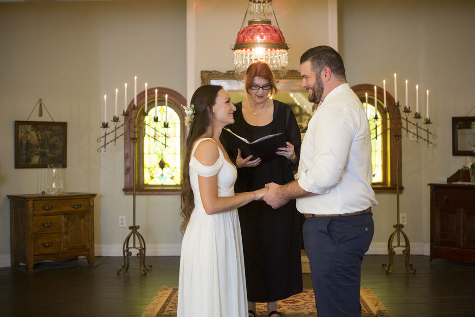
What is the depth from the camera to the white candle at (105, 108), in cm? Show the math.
Edge pixels: (105, 94), (105, 122)
Physical size across the line of sight ≈ 34.8 cm
Apparent size = 122 - 94 = 28 px
Focal length ≈ 500 px
Depth = focal length * physical size / apparent size = 500 * 34.8 / 28 = 621.4 cm
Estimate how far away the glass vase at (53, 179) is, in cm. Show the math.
Edge pixels: (53, 164), (52, 194)
Physical size across the line of sight ≈ 34.0 cm
Apparent size = sqrt((53 - 52)^2 + (194 - 164)^2) = 30 px
Depth = focal length * physical size / apparent size = 500 * 34.0 / 30 = 566.7 cm
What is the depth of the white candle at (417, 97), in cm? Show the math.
Edge pixels: (417, 84), (417, 112)
Physical size across the line of sight ≈ 28.6 cm
Apparent size = 112 - 84 = 28 px
Depth = focal length * physical size / apparent size = 500 * 28.6 / 28 = 510.7 cm
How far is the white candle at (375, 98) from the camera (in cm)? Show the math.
Edge pixels: (375, 85), (375, 113)
Physical size across the line of sight ≈ 27.9 cm
Apparent size = 113 - 85 = 28 px
Depth = focal length * physical size / apparent size = 500 * 27.9 / 28 = 498.2 cm
